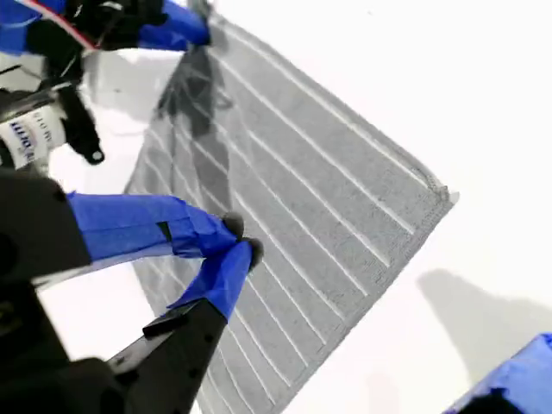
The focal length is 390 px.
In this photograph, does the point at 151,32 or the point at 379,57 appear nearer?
the point at 379,57

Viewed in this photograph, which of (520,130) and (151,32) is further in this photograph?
(151,32)

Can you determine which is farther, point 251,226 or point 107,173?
point 107,173

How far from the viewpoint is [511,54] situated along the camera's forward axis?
165 millimetres

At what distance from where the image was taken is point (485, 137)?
0.185 metres

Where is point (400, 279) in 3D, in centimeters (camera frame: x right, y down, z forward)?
(6.7, 4.0, 21.7)

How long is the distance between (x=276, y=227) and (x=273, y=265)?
2.8 centimetres

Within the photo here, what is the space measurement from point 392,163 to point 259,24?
0.482 feet

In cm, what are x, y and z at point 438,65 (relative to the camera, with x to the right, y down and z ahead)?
(7.7, -6.8, 18.9)

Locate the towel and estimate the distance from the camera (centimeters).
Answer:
(310,198), 25.9 centimeters

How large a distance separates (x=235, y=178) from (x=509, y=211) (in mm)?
194

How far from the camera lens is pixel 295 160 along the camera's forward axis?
0.881ft

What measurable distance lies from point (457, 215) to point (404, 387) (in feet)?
0.324

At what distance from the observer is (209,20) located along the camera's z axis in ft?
1.075

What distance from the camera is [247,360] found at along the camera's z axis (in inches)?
11.96

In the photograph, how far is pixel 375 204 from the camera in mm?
228

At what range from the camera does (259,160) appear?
0.960ft

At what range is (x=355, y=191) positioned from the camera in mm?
236
